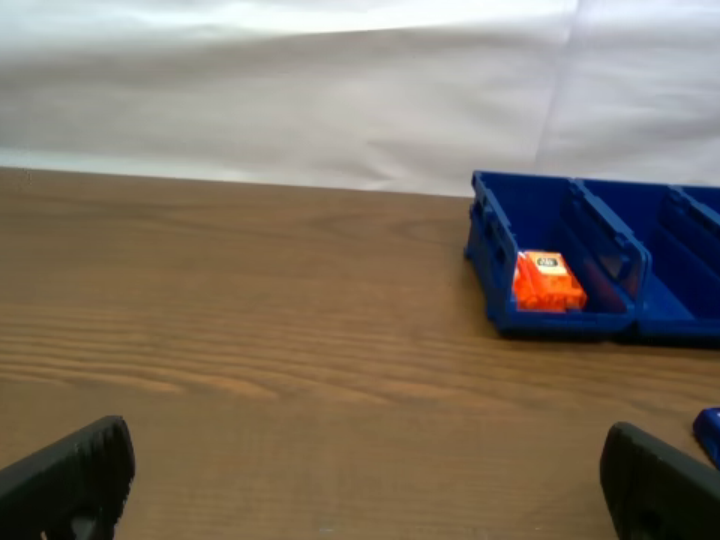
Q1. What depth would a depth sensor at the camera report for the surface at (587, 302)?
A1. The surface at (587, 302) sits about 40.4 centimeters away.

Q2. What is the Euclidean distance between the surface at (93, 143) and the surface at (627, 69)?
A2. I'd say 60.4 centimeters.

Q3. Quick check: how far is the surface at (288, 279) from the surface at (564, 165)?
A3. Close to 36.1 centimeters.

